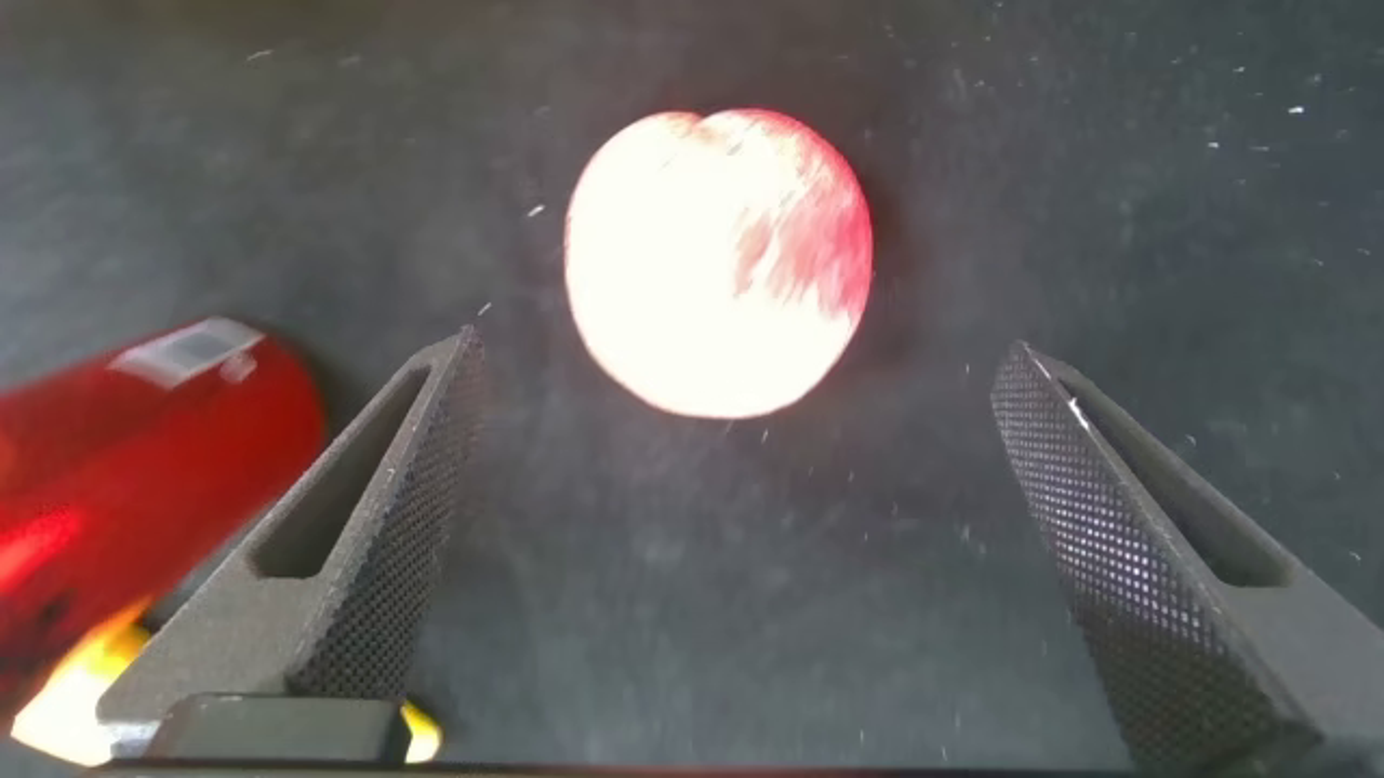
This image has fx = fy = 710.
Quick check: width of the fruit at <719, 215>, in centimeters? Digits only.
6.3

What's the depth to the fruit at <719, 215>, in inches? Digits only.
5.1

